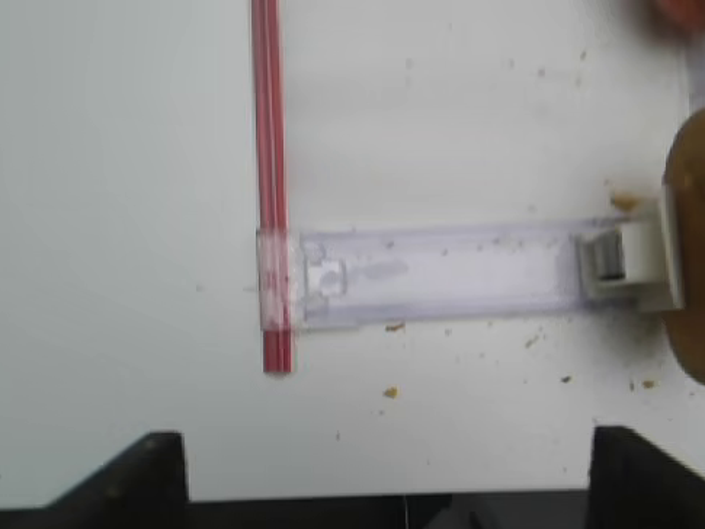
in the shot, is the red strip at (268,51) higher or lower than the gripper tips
higher

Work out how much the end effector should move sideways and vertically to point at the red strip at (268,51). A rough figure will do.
4 cm to the left and 6 cm up

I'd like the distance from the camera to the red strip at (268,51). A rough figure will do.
28 cm

